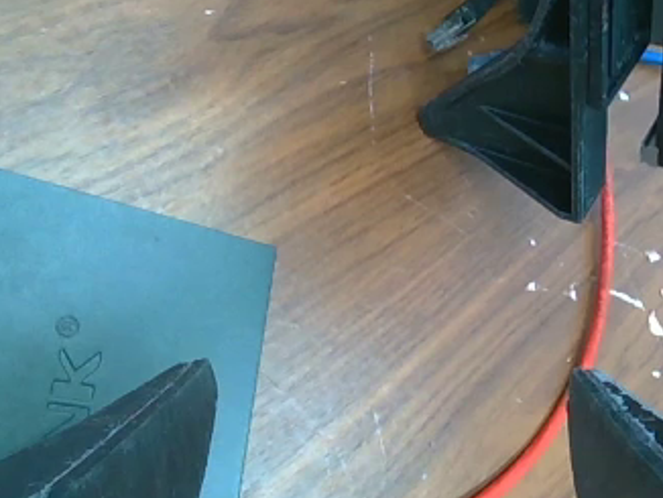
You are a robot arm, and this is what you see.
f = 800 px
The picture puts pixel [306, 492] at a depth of 261 millimeters.
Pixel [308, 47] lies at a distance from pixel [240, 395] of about 134 millimeters.
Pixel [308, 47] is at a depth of 295 millimeters.
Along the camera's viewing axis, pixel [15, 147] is 236 millimeters out.
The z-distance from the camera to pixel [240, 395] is 230 millimeters.
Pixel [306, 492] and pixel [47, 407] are 93 millimeters apart.
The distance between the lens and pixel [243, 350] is 233 millimeters.
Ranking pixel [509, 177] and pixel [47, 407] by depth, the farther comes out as pixel [509, 177].
